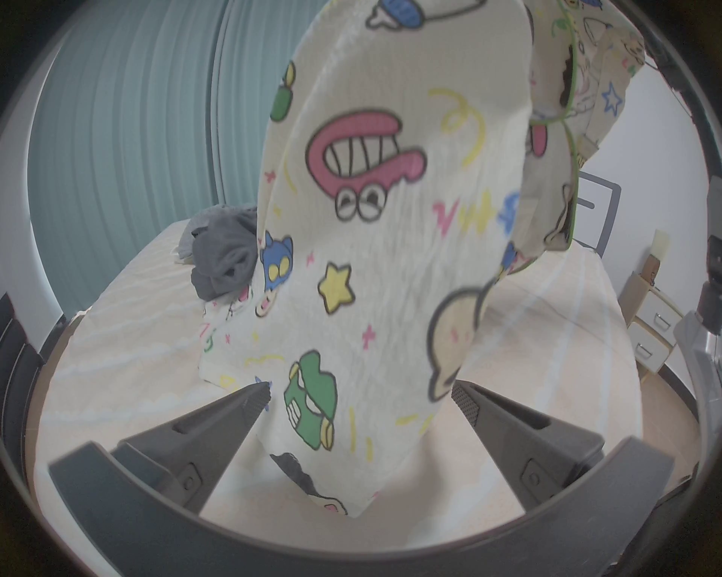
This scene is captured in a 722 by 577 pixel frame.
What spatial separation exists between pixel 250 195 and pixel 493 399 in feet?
4.91

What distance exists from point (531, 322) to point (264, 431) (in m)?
0.31

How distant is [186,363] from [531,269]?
0.61 metres

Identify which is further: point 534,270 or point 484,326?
point 534,270

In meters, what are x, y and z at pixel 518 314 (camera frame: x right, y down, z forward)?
(0.219, 0.037, 0.222)

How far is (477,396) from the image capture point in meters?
0.07

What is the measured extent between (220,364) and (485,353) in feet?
0.78

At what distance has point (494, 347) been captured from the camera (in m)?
0.17

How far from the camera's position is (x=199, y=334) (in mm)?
165

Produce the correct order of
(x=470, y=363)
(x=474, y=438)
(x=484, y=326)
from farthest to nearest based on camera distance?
(x=484, y=326) > (x=470, y=363) > (x=474, y=438)

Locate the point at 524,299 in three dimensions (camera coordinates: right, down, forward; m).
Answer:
(0.263, 0.018, 0.255)

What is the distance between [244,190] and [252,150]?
275 millimetres

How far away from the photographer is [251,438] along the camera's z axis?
98 millimetres

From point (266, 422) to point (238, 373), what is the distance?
4.3 cm

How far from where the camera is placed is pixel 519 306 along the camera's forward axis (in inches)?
9.40

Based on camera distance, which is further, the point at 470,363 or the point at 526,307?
the point at 526,307

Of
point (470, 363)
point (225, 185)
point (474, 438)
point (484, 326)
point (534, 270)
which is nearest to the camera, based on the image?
point (474, 438)

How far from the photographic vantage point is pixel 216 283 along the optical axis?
0.15m

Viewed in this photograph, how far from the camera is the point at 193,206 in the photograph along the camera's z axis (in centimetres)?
93.8

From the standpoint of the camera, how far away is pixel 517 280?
309mm

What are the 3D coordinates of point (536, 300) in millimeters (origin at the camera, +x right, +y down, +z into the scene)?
(291, 20, 253)

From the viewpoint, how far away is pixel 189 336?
0.17 m

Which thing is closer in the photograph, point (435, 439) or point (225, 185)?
point (435, 439)
